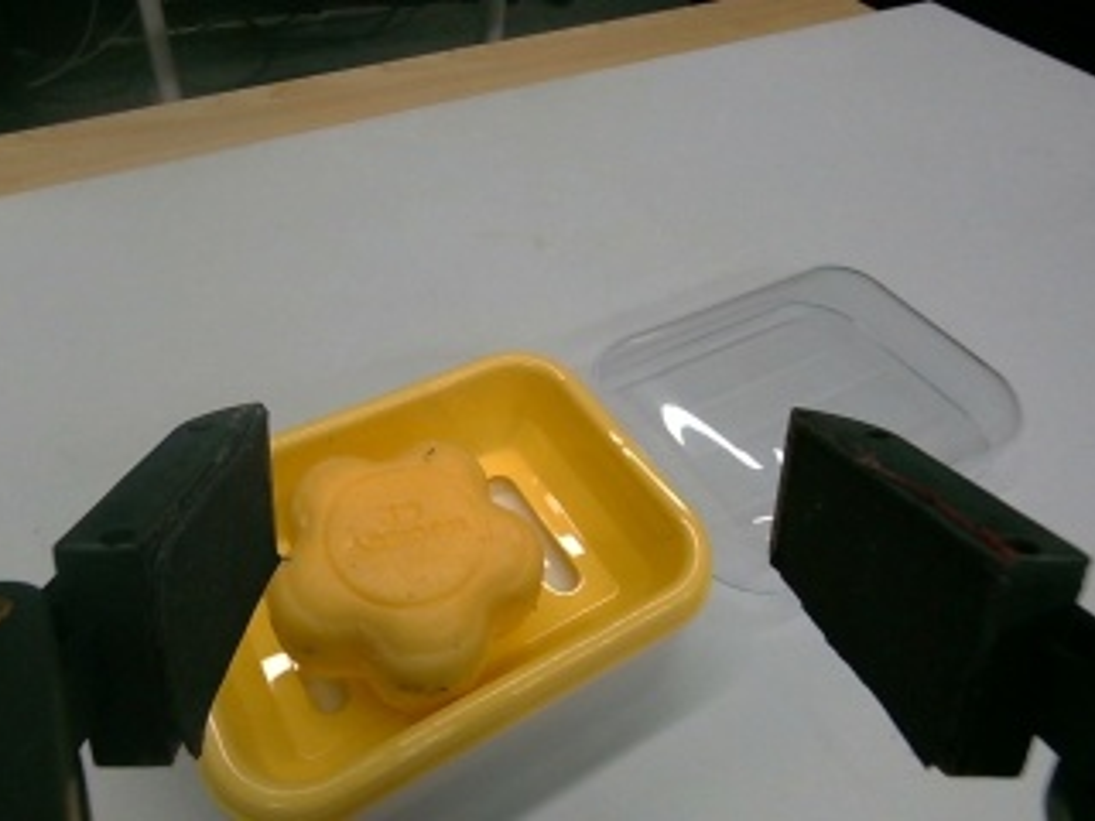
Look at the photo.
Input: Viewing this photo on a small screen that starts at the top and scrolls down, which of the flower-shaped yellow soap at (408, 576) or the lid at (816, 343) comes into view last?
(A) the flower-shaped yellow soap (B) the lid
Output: A
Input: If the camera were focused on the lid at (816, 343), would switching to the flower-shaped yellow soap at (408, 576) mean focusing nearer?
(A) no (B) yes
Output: B
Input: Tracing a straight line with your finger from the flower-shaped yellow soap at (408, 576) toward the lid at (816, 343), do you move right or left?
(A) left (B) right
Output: B
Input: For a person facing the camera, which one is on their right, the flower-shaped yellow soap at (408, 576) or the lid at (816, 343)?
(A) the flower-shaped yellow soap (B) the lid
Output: A
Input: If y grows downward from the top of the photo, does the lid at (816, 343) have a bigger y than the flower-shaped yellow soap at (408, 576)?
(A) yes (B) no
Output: B
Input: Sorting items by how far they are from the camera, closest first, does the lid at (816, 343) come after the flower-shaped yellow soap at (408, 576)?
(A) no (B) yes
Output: B
